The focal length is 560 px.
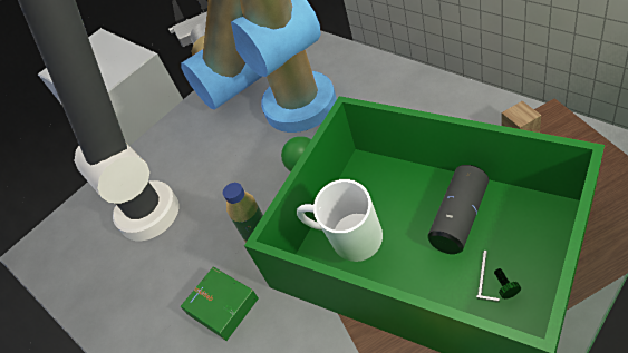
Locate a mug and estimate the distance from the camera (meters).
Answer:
(343, 215), 0.828 meters

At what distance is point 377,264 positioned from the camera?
2.741 feet

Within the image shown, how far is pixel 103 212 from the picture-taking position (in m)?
1.045

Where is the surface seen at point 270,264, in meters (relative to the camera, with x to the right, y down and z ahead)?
(-0.059, 0.120, 0.778)

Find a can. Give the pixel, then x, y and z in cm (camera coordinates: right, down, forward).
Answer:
(459,209), at (20.7, 4.8, 79.8)

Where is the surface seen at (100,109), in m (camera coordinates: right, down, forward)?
(-0.306, -0.097, 0.810)

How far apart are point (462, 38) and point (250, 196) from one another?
72.5 centimetres

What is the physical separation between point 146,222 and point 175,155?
7.20 inches

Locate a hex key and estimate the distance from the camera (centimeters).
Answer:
(482, 281), 77.3 centimeters

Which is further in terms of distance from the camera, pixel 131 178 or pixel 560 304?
pixel 131 178

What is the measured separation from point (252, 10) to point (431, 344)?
1.830 feet

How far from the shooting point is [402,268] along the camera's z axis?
821mm

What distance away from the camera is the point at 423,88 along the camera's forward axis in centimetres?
104.8

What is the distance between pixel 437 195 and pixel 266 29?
38.4 cm

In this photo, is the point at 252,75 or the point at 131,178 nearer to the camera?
the point at 131,178

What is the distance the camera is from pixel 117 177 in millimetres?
869

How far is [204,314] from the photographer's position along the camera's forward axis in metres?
0.825

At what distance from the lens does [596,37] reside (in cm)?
106.3

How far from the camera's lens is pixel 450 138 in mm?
847

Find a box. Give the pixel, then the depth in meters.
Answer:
[220,303], 0.830 meters
